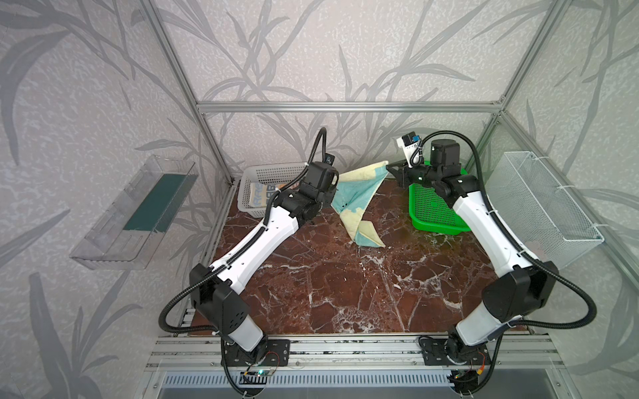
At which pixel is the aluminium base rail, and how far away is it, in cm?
(169, 353), 76.5 cm
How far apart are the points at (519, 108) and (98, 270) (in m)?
1.399
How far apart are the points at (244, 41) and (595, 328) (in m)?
1.323
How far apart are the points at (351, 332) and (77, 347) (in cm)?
68.3
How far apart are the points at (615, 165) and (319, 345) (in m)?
0.936
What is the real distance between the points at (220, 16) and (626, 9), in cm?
106.4
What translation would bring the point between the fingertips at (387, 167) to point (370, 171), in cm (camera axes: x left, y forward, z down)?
5.2, 0.0, 1.3
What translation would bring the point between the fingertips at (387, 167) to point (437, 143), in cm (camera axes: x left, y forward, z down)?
-8.5, -18.5, -3.2
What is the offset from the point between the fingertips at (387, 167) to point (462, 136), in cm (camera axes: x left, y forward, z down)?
-16.1, -15.4, -5.9
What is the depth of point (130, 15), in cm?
68.5
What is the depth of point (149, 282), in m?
0.757
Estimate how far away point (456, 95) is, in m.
0.962
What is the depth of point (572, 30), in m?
0.709
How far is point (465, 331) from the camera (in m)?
0.632
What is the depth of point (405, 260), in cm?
95.9
